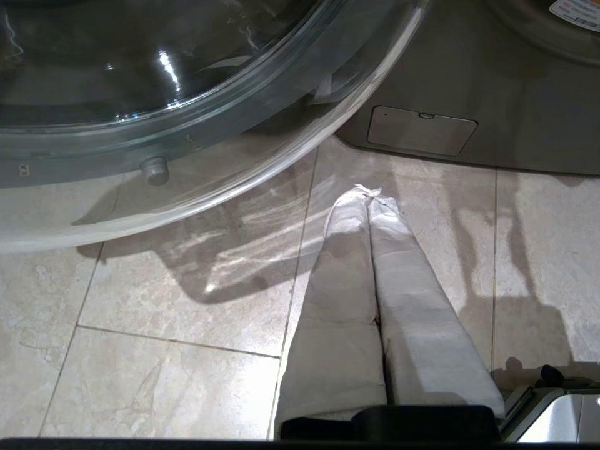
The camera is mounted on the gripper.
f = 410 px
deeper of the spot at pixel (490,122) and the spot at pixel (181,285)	The spot at pixel (181,285)
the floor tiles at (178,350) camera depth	655 mm
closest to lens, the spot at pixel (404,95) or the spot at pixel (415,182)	The spot at pixel (404,95)
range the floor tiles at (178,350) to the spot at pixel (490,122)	600 mm
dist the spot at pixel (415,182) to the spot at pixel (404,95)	196 mm
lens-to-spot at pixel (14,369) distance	658 mm
